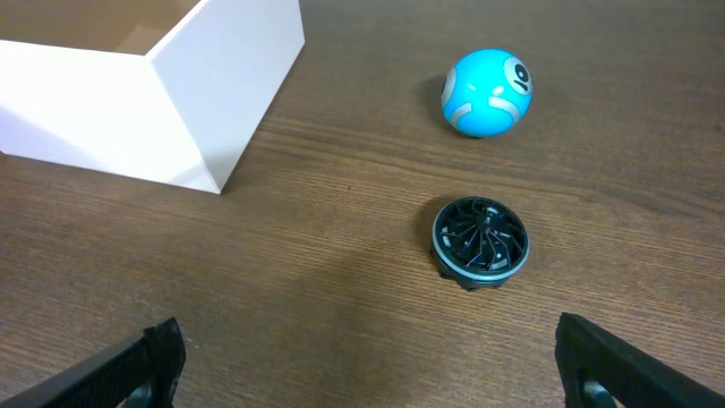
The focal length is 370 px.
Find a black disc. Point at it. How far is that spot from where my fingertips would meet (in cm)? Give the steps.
Where the fingertips would meet: at (358, 337), depth: about 9.5 cm
Black disc: at (479, 240), depth: about 20.1 cm
Ahead = object depth - fingertip depth = 20.1 - 9.5 = 10.6 cm
Right of the fingertips: about 6.6 cm
Down from the fingertips: about -1.4 cm
Distance = sqrt(ahead^2 + right^2 + down^2) = sqrt(10.6^2 + 6.6^2 + (-1.4)^2) = 12.6 cm
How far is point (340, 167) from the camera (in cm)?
26.4
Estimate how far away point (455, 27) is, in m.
0.36
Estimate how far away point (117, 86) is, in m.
0.18
